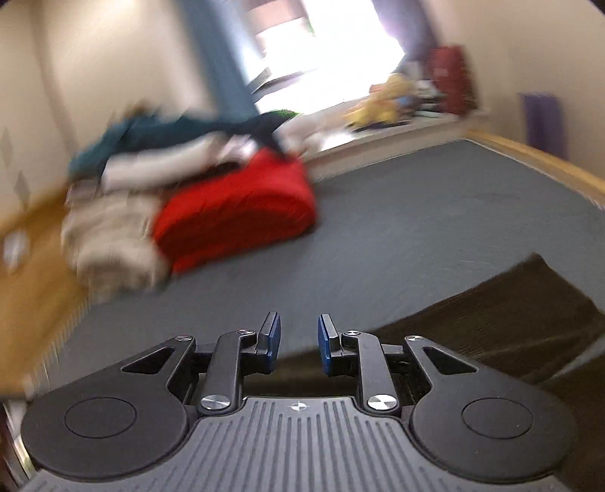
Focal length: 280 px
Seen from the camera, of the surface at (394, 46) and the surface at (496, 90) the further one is the surface at (394, 46).
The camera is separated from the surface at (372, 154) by 132.3 cm.
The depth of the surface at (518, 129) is 105.8 cm.
